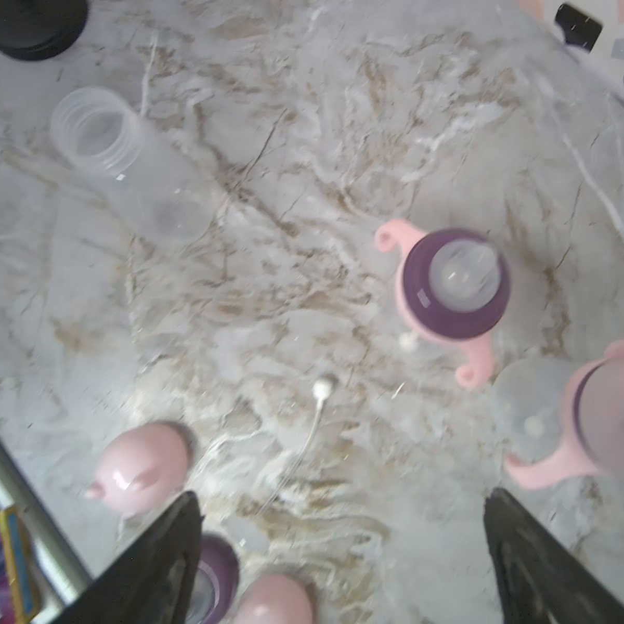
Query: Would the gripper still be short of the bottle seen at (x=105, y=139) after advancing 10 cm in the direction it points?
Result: Yes.
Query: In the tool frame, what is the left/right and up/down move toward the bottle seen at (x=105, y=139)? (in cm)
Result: 17.0 cm left, 7.8 cm up.
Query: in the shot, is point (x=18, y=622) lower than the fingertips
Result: Yes.
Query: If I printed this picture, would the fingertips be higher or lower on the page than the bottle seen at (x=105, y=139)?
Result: Lower.
